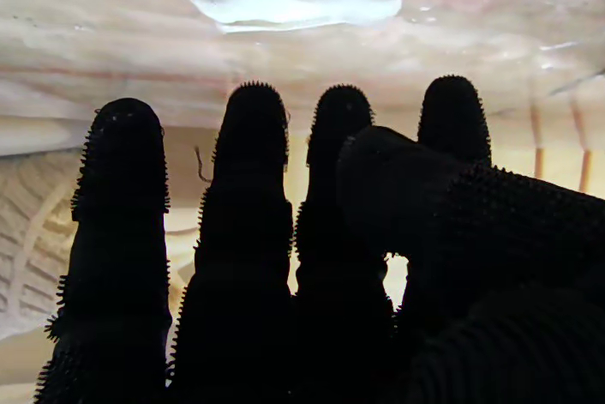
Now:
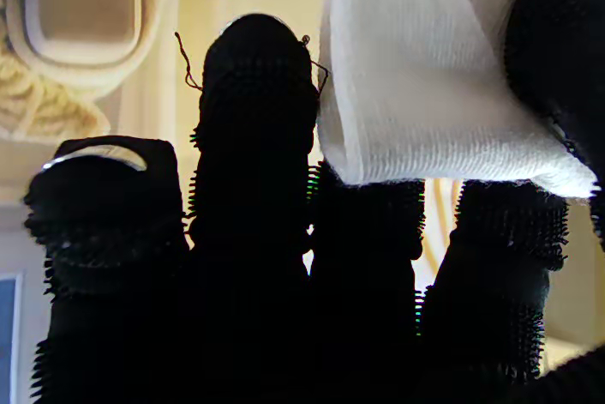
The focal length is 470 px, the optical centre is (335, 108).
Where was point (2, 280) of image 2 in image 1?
out of view
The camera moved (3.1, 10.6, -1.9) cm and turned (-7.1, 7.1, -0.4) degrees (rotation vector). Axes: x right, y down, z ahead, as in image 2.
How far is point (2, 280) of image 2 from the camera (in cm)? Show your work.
In image 1: out of view, so can't triangulate
Depth ≈ 37.0 cm
